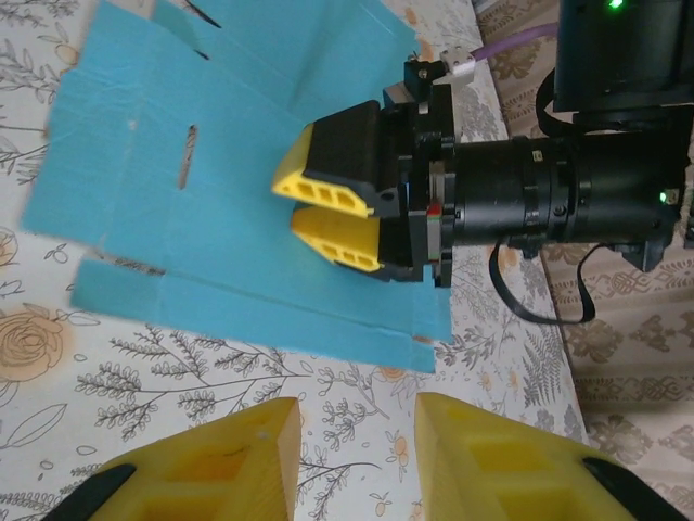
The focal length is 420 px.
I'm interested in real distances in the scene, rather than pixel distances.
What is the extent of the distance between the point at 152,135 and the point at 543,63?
0.575 metres

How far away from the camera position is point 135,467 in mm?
64

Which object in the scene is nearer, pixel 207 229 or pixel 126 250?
pixel 126 250

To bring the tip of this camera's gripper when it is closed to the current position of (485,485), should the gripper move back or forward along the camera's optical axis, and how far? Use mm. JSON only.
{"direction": "back", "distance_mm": 36}

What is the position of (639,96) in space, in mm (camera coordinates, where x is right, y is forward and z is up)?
(125, 181, 72)

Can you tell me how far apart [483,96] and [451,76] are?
0.331 metres

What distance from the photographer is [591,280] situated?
1.901ft

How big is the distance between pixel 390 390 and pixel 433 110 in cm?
19.5

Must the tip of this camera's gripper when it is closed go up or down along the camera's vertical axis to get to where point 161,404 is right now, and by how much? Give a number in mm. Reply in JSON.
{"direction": "down", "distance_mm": 31}

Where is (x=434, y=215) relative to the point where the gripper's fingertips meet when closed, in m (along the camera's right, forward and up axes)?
(0.037, 0.105, 0.056)

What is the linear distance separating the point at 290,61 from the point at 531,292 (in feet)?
1.285

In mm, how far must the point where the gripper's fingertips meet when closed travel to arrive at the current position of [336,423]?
182

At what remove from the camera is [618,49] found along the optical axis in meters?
0.178

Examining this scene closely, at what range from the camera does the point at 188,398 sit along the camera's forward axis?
0.202m

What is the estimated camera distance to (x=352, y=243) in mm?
251

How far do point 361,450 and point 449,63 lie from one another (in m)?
0.250

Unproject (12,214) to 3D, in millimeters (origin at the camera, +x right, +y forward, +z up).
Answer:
(-137, 169, 19)

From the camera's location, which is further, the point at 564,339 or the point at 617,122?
the point at 564,339

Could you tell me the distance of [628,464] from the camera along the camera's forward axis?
56.9 centimetres

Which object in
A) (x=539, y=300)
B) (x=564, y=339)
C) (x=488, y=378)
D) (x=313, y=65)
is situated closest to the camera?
(x=313, y=65)

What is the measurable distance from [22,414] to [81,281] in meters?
0.055

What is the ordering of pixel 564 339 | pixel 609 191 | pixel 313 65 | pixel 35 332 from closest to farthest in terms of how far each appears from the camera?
1. pixel 35 332
2. pixel 609 191
3. pixel 313 65
4. pixel 564 339

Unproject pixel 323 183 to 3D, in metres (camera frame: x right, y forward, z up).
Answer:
(-0.013, 0.203, 0.037)

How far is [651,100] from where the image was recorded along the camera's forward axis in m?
0.181

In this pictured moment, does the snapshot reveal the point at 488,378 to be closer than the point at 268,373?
No

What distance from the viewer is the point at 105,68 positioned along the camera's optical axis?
0.683 ft

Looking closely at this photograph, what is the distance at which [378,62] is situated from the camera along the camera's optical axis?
1.247 feet
